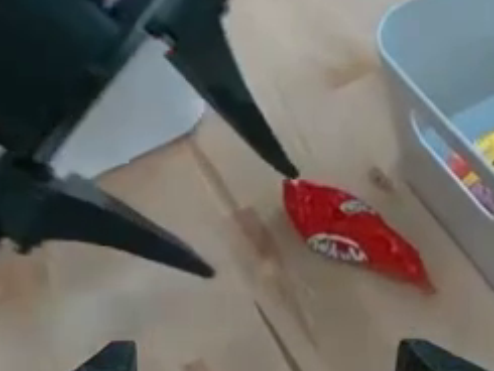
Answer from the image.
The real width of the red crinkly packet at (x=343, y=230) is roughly 2.4 centimeters.
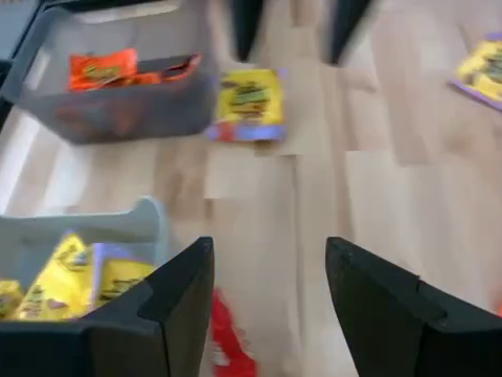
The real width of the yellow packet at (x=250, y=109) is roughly 6.7 centimeters.
